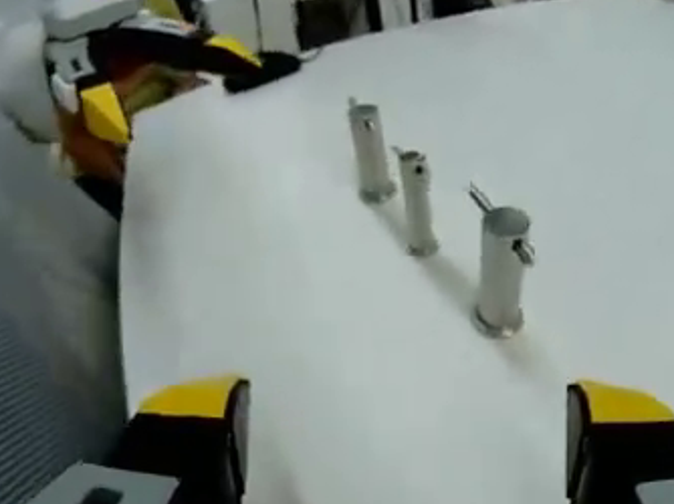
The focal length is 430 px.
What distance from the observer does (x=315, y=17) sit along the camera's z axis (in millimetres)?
2293

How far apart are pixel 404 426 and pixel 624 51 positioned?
567mm

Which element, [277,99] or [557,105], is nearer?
[557,105]

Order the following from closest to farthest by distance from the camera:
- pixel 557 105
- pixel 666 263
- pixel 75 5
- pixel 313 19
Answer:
pixel 666 263 → pixel 75 5 → pixel 557 105 → pixel 313 19

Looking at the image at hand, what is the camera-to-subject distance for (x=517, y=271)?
0.165 metres

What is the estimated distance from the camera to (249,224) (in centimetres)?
29.9

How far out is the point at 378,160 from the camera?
10.70 inches

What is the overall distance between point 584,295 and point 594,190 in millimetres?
98

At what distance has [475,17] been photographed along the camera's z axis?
0.633 metres

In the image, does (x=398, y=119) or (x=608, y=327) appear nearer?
(x=608, y=327)

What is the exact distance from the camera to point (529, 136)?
0.317 m

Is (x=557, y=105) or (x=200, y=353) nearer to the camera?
(x=200, y=353)

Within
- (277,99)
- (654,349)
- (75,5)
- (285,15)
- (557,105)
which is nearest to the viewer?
(654,349)

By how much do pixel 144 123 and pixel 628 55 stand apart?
2.150 feet

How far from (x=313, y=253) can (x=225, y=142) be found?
0.685 feet

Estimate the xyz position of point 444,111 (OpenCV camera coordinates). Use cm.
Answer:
(9.9, -12.9, 37.1)

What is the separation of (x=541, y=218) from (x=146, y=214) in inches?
11.99

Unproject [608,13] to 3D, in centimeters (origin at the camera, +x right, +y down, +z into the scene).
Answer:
(51.2, -45.0, 59.9)

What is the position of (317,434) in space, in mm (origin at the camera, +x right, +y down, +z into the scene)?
(-10, 80, 176)

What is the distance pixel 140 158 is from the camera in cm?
42.7

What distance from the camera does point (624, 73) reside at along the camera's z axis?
38.3cm

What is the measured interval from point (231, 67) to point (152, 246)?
0.472 feet

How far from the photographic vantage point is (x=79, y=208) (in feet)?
1.005
